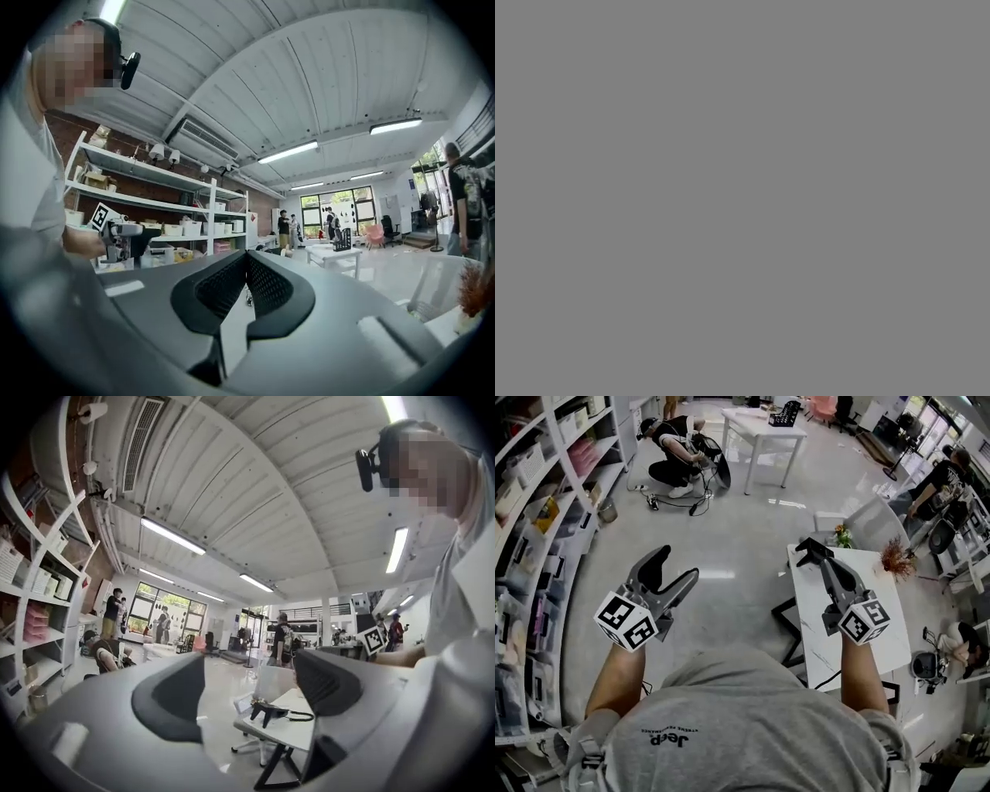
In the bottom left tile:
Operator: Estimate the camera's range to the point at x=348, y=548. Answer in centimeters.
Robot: Maybe 186.2 centimeters.
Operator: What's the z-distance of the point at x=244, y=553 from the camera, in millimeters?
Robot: Roughly 2616 millimeters from the viewpoint.
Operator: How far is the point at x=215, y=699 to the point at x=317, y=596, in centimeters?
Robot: About 401.1 centimeters, straight-line.
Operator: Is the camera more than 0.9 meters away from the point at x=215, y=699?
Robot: yes
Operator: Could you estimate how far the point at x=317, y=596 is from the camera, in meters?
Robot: I'd say 3.731 meters.
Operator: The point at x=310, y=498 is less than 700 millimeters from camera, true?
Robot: no
